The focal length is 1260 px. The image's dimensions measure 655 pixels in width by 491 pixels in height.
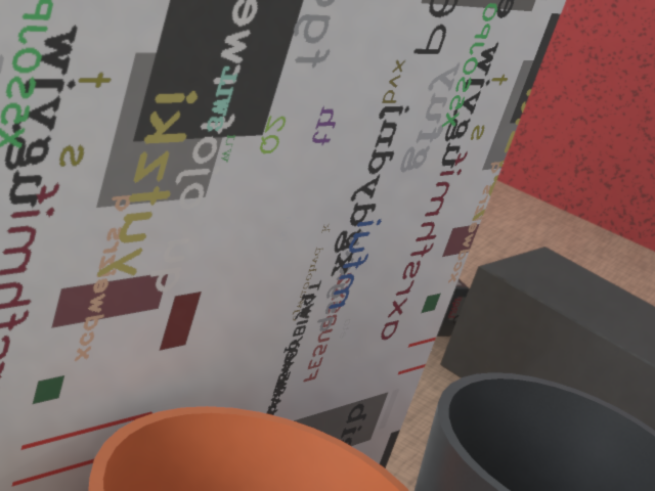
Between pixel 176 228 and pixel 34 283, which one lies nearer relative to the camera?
pixel 34 283

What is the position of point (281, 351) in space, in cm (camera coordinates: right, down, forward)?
(-1.3, 3.0, 35.7)

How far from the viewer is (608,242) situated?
86.5cm

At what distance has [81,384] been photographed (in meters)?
0.300

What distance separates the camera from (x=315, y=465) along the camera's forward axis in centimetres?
33.0

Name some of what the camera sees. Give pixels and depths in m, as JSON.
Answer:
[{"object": "box", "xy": [603, 350], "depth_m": 0.560}]

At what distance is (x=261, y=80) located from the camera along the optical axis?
295mm

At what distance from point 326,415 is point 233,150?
4.81 inches

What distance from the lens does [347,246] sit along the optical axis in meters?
0.355

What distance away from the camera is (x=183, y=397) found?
1.093ft

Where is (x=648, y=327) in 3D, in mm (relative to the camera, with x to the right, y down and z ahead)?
(149, 38, 585)

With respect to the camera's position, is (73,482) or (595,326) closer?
(73,482)

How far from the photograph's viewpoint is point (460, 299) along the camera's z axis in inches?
25.05

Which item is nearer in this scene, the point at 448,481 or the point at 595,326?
the point at 448,481

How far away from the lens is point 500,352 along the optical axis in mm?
591

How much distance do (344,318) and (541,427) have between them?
6.5cm

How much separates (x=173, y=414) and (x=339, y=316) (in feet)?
0.233

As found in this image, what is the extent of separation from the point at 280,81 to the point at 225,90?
0.70 inches
